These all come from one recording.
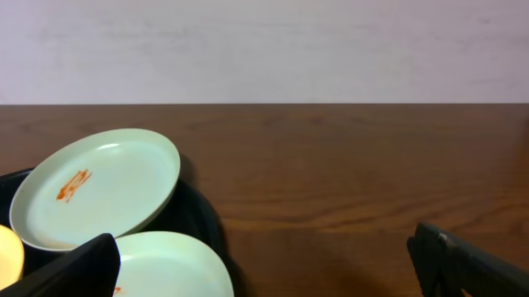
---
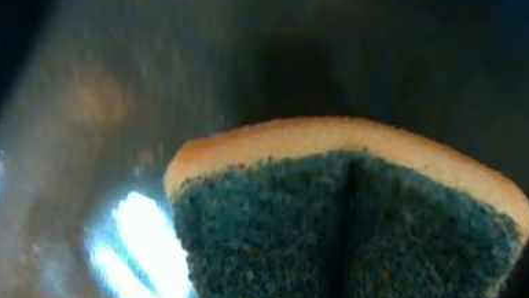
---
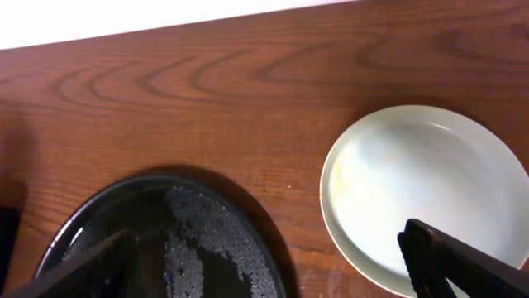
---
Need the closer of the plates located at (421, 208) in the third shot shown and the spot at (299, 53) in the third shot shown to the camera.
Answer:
the plates located at (421, 208) in the third shot shown
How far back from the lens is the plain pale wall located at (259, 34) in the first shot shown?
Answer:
548 millimeters
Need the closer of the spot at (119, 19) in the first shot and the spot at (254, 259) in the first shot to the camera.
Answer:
the spot at (254, 259) in the first shot
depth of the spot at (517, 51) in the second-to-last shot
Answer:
140 millimeters
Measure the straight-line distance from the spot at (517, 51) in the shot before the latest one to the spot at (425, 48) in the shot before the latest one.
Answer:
32 millimeters
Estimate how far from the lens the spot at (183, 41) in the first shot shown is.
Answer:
550 millimeters
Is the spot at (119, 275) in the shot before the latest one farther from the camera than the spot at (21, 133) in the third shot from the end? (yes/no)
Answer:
no
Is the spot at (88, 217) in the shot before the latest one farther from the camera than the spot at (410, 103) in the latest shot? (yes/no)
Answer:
no
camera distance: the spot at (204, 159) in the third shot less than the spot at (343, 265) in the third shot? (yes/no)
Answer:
no
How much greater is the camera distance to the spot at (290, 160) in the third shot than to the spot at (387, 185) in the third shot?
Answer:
46 millimeters
